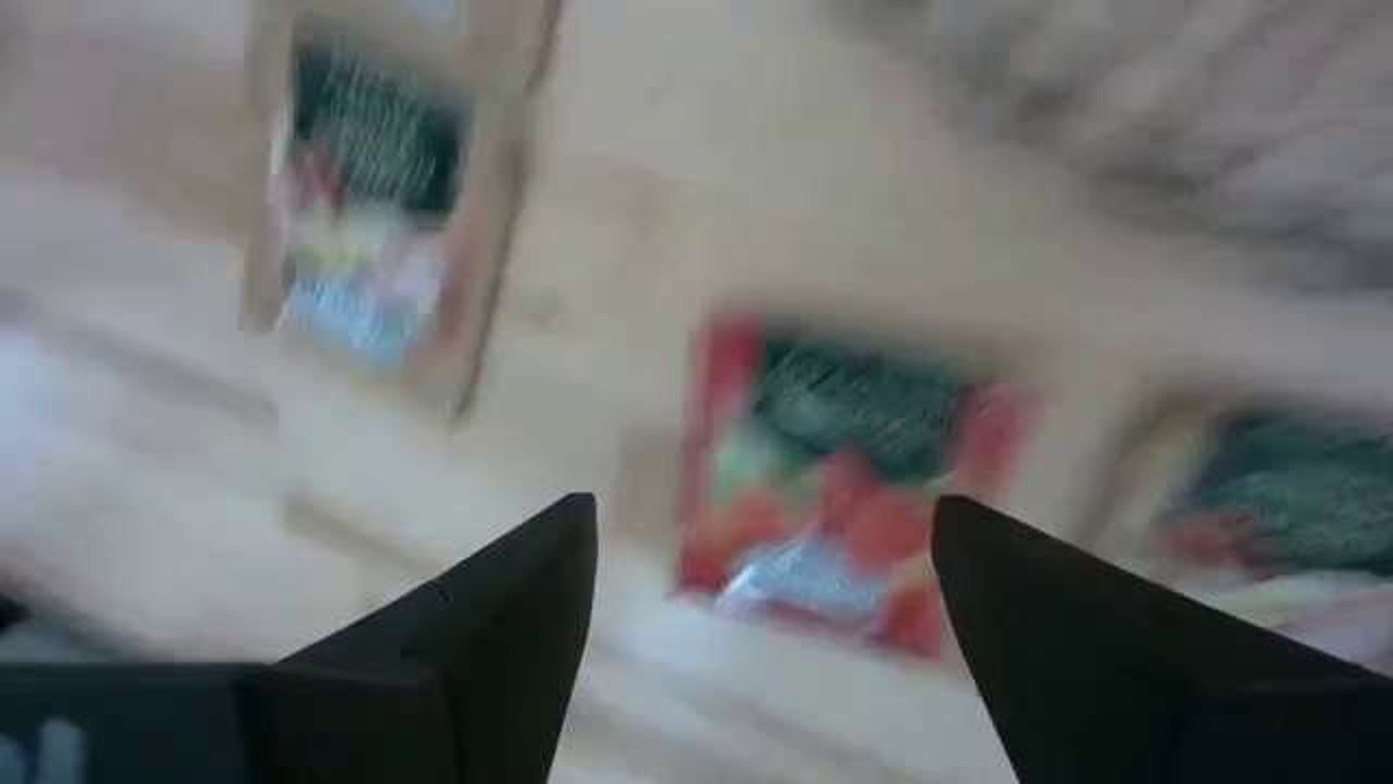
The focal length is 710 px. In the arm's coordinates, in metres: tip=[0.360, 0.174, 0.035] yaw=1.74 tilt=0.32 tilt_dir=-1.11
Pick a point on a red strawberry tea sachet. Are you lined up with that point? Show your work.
Red strawberry tea sachet: pixel (843, 432)
Going straight down, the gripper lands at: (812, 402)
Error right in the picture ≈ 0.007 m
Error up in the picture ≈ -0.005 m
Picture right, in the arm's axes = (cos(yaw), sin(yaw)) = (cos(1.74), sin(1.74)) = (-0.168, 0.986)
Picture up, in the arm's axes = (-sin(yaw), cos(yaw)) = (-0.986, -0.168)
Move = error right × picture right + error up × picture up = 0.007 × (-0.168, 0.986) + (-0.005) × (-0.986, -0.168) = (0.004, 0.008) m
New position = tip + move = (0.360, 0.174) + (0.004, 0.008) = (0.364, 0.182) m
Length of the move = √(0.004² + 0.008²) = 0.009 m
Lined up (within 0.02 m)? 0.009 < 0.02, so yes
